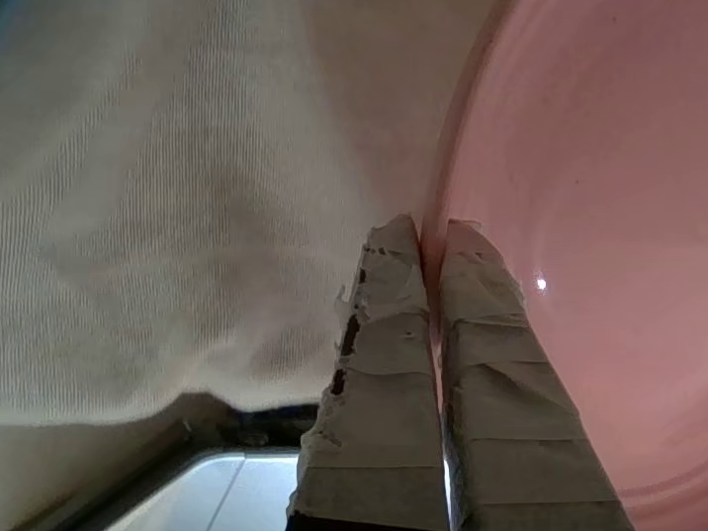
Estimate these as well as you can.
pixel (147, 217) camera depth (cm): 15.5
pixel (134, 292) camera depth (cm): 15.9
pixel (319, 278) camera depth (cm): 17.7
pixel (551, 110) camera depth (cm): 15.5
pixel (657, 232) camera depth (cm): 17.9
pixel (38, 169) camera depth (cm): 14.1
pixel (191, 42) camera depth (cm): 14.8
